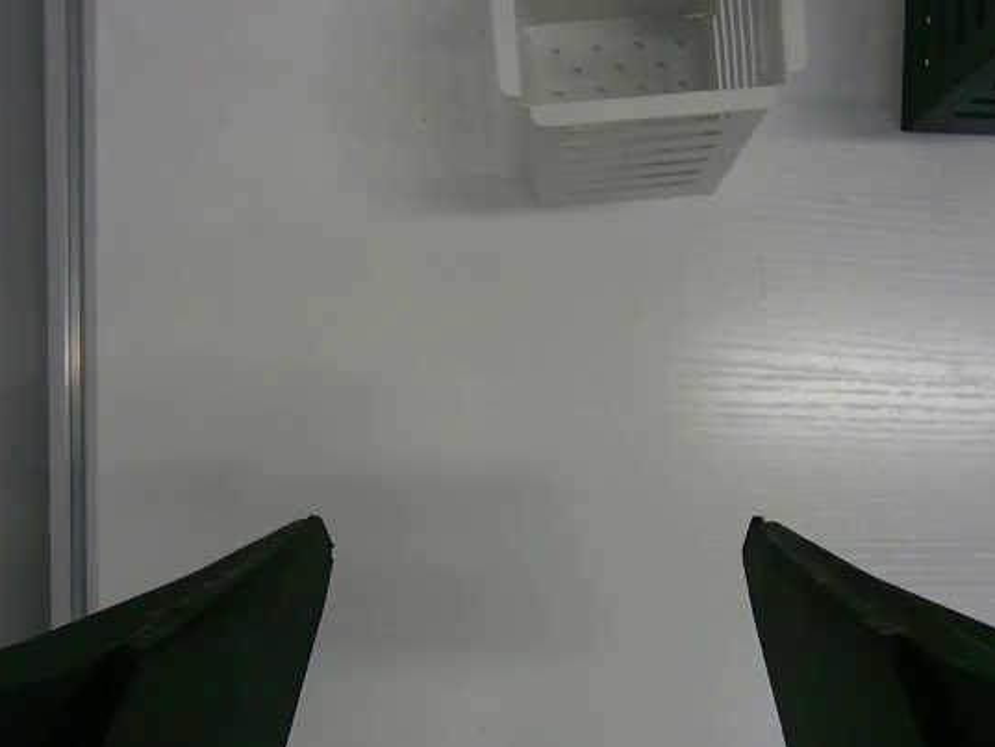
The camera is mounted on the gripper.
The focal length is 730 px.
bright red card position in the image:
not visible
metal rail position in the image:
(69, 316)
